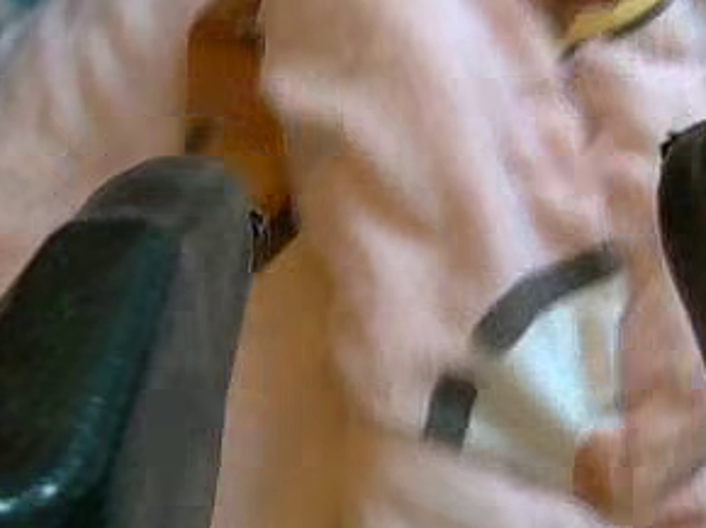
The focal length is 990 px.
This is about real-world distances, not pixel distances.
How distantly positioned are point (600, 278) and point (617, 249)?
11 millimetres

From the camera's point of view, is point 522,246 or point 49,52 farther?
point 49,52

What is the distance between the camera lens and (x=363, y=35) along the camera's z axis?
0.935ft

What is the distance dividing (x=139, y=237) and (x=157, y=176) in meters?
0.017

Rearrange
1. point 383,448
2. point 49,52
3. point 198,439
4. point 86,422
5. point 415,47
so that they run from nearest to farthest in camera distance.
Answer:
point 86,422 → point 198,439 → point 383,448 → point 415,47 → point 49,52

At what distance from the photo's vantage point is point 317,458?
0.859 ft

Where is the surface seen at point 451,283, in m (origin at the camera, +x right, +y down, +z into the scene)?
(0.025, 0.005, 0.248)

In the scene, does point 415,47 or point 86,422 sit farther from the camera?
point 415,47

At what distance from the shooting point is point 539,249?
0.840 ft

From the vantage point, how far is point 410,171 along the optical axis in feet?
0.853

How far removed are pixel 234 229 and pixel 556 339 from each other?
0.544 ft

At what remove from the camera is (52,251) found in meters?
0.074

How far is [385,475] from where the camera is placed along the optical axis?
235 mm

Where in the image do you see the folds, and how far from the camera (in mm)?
(458, 52), 283 mm

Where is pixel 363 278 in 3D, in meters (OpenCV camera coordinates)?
(0.003, 0.004, 0.254)

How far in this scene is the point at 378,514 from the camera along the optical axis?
23.4 centimetres

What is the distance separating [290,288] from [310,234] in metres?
0.021

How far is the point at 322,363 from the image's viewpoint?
272 millimetres
